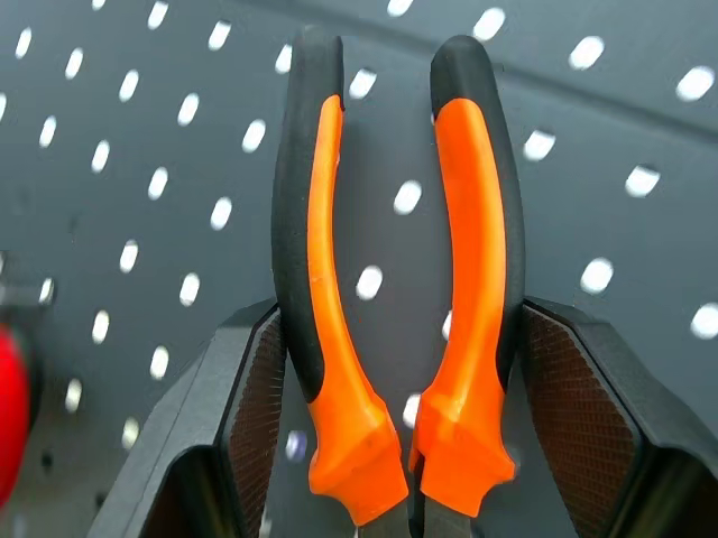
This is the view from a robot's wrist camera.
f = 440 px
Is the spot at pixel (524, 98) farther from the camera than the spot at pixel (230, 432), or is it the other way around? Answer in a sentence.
Comparing the spot at pixel (524, 98) with the spot at pixel (230, 432), the object at greater depth is the spot at pixel (524, 98).

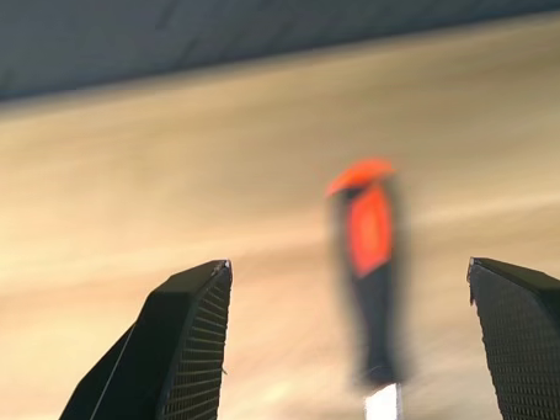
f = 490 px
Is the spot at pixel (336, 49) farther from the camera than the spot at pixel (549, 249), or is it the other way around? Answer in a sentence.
Comparing the spot at pixel (336, 49) with the spot at pixel (549, 249), the object at greater depth is the spot at pixel (336, 49).

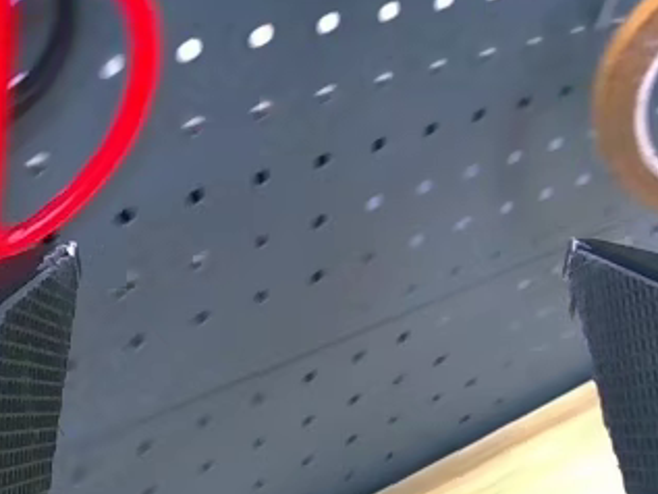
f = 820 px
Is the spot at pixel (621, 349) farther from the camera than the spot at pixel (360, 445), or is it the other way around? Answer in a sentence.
Comparing the spot at pixel (621, 349) with the spot at pixel (360, 445), the object at greater depth is the spot at pixel (360, 445).

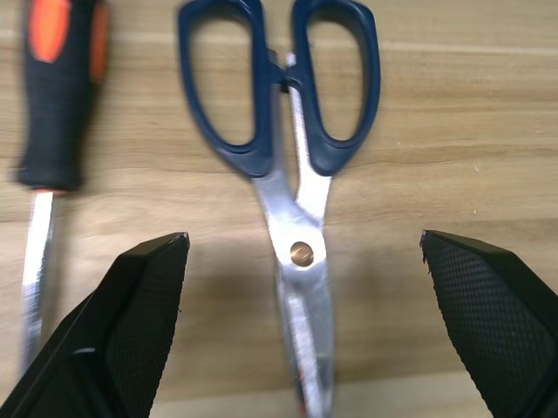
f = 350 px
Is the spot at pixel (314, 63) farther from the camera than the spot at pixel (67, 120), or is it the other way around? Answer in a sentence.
Comparing the spot at pixel (314, 63) with the spot at pixel (67, 120), the object at greater depth is the spot at pixel (314, 63).

